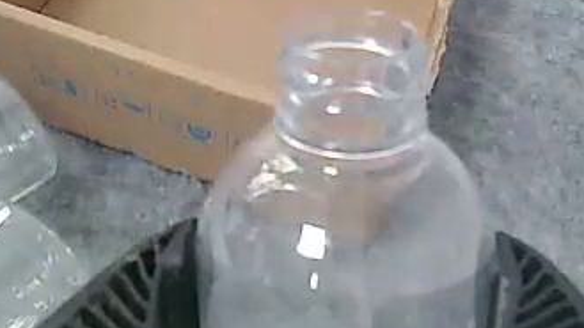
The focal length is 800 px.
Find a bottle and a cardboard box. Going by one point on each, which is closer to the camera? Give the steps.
Bottle: at (345, 243), depth ≈ 11.5 cm
Cardboard box: at (100, 45), depth ≈ 25.2 cm
Depths: 11.5 < 25.2
Answer: bottle
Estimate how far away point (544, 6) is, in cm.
34.2
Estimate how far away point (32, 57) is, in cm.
26.9
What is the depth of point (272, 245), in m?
0.117
